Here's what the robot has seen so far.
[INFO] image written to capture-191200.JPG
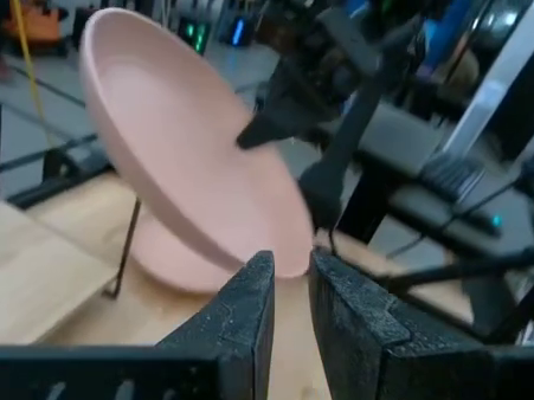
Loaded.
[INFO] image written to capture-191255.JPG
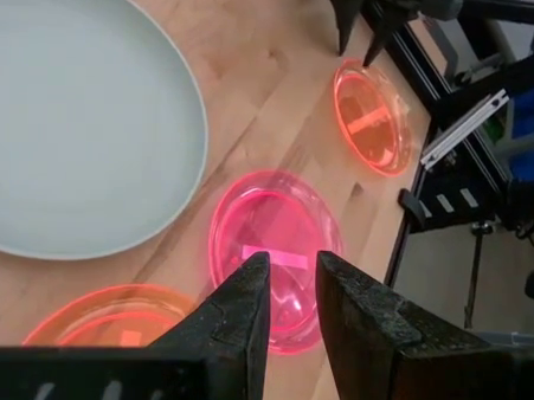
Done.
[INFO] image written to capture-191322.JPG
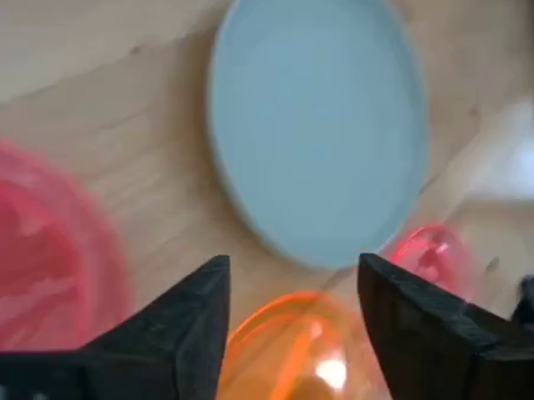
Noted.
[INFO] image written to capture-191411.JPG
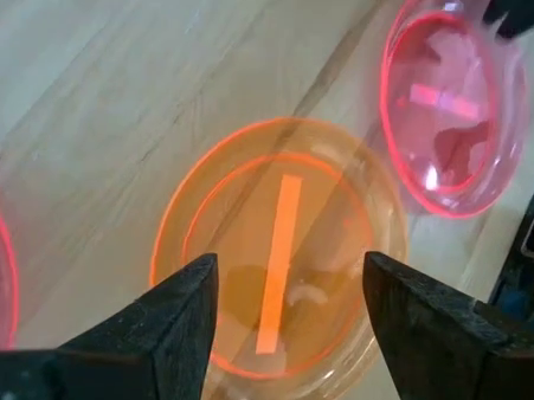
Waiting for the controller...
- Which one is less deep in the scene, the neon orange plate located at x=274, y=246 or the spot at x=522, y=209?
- the neon orange plate located at x=274, y=246
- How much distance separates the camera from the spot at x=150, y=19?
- 0.166 m
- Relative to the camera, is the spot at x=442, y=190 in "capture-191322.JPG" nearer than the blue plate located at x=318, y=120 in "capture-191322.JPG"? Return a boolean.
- false
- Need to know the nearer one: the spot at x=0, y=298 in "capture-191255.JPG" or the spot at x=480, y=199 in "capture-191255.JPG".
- the spot at x=0, y=298 in "capture-191255.JPG"
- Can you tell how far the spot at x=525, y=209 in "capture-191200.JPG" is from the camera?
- 1.135 m
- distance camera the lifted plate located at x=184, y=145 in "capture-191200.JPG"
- 0.275 m
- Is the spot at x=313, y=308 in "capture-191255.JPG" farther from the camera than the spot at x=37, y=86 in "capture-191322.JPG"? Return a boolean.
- true
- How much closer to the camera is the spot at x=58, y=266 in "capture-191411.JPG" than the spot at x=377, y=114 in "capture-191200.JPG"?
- 0.990 m
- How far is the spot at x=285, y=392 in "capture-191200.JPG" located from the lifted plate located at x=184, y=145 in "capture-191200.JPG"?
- 0.324 m
